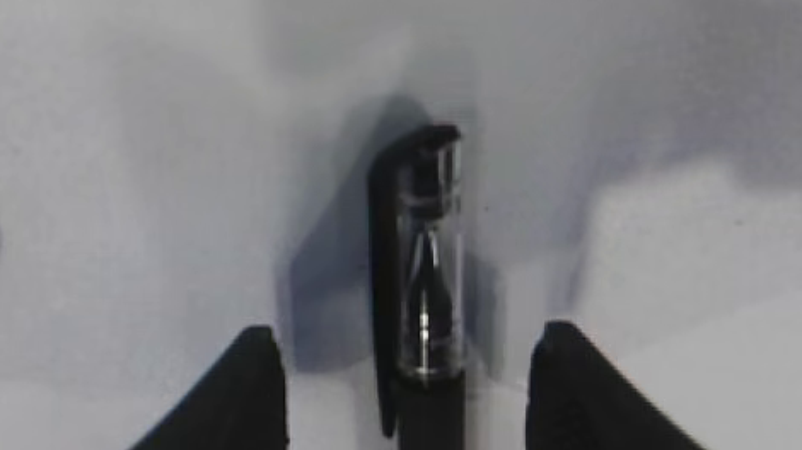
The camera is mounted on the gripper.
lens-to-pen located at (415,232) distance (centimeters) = 11.5
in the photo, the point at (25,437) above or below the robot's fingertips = below
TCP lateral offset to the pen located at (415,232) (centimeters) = right: 0.2
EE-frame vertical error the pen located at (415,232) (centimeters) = up: 1.8
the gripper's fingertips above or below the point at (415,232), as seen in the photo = below
